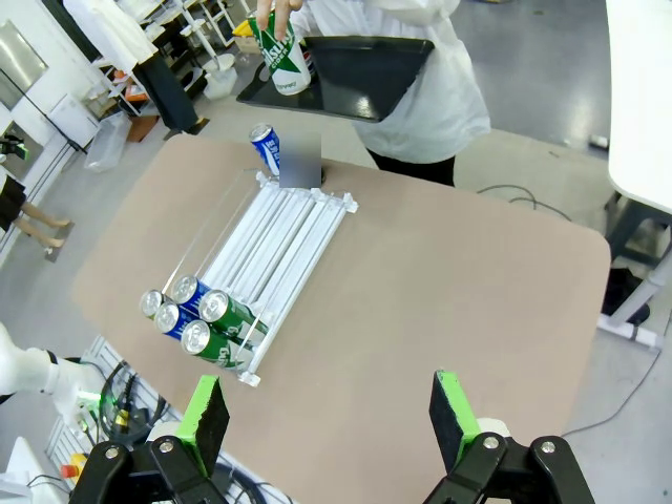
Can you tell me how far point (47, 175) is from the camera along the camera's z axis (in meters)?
3.320

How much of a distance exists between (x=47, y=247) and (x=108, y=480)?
3622 mm

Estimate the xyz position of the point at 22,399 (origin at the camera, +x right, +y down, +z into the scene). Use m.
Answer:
(-2.383, 1.047, 2.056)

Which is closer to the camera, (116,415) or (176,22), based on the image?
(116,415)

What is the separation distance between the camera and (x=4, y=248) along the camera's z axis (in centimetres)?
310.9

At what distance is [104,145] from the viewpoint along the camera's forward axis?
305.2cm

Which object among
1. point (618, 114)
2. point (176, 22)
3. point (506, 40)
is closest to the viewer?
point (618, 114)

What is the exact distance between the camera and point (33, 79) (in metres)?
2.638

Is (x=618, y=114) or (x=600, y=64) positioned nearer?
(x=618, y=114)

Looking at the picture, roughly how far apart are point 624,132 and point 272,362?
0.842 meters

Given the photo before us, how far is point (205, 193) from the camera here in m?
0.878

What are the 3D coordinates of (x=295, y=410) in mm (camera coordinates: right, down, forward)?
(-65, 235, 574)

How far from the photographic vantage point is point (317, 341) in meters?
0.616

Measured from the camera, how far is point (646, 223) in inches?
52.62

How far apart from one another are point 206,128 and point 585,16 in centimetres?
308.1

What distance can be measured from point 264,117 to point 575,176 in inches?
76.98

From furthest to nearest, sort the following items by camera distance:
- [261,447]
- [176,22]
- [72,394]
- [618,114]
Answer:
1. [176,22]
2. [72,394]
3. [618,114]
4. [261,447]

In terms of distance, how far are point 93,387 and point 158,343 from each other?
353 millimetres

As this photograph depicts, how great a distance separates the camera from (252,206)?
794mm

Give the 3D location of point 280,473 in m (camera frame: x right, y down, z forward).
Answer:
(-0.087, 0.330, 0.532)

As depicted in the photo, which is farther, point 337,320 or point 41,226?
point 41,226

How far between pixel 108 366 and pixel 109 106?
3.530 m

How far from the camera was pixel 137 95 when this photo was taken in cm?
289.6
